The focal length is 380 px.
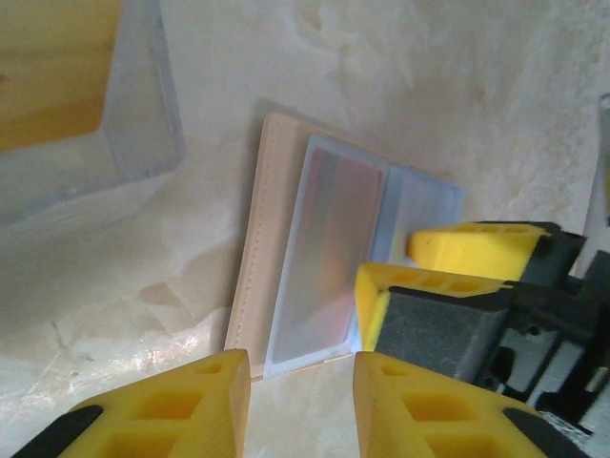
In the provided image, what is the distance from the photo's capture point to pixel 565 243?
0.159 meters

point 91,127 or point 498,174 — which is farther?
point 498,174

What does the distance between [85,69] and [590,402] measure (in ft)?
0.535

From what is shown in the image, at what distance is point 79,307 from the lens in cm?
10.7

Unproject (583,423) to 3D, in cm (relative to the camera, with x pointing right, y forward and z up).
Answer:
(7.8, 10.2, -5.2)

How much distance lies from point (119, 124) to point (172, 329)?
68 mm

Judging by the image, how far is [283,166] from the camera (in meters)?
0.139

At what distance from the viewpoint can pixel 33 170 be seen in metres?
0.093

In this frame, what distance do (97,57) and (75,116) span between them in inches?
0.66

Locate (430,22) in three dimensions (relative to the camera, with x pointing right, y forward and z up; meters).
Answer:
(0.069, 0.194, 0.109)

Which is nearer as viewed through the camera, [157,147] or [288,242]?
[157,147]

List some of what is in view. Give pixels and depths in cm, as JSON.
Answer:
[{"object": "red card", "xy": [329, 243], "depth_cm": 16.2}]

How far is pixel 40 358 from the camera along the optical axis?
0.336 ft

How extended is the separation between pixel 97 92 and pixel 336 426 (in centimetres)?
19.3

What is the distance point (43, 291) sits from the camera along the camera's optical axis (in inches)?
3.93

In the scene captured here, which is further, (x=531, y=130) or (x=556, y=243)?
(x=531, y=130)

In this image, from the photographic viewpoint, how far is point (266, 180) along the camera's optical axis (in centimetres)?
13.5

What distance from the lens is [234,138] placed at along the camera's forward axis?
130 mm
